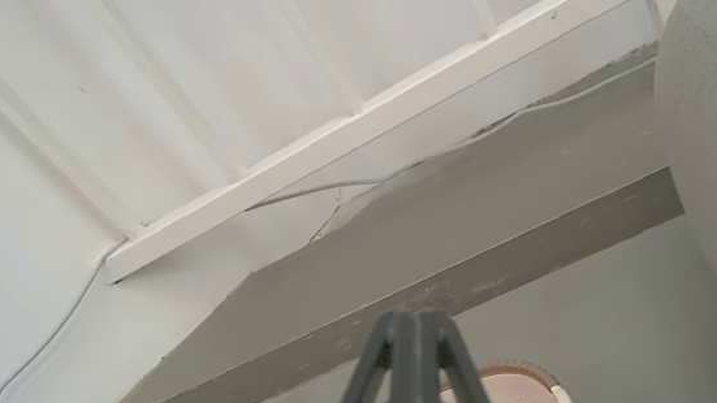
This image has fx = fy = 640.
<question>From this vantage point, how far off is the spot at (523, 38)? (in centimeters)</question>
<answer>78.4 cm</answer>
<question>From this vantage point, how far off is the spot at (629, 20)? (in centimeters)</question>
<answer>96.9 cm</answer>
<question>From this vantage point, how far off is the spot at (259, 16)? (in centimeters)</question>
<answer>102.7 cm</answer>
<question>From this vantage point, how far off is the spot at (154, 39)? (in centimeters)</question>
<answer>104.0 cm</answer>
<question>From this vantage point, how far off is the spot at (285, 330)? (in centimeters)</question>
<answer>89.2 cm</answer>
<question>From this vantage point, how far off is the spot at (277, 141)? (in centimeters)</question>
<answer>111.6 cm</answer>
